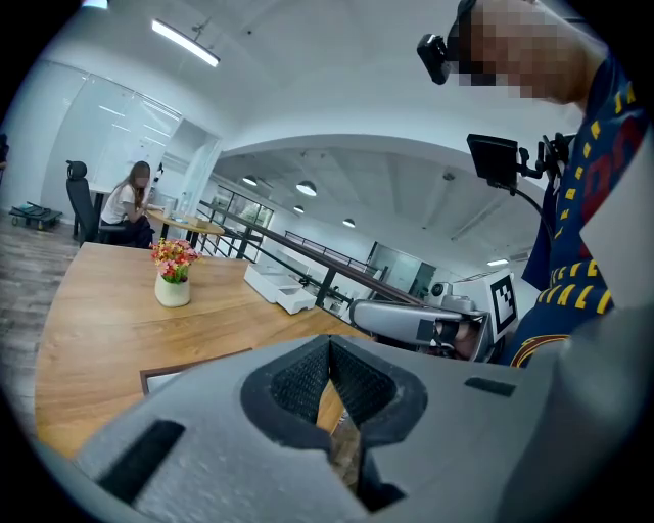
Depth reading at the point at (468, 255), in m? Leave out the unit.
4.44
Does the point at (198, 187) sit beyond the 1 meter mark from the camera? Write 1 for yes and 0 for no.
1
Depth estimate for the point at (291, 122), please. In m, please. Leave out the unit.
1.58
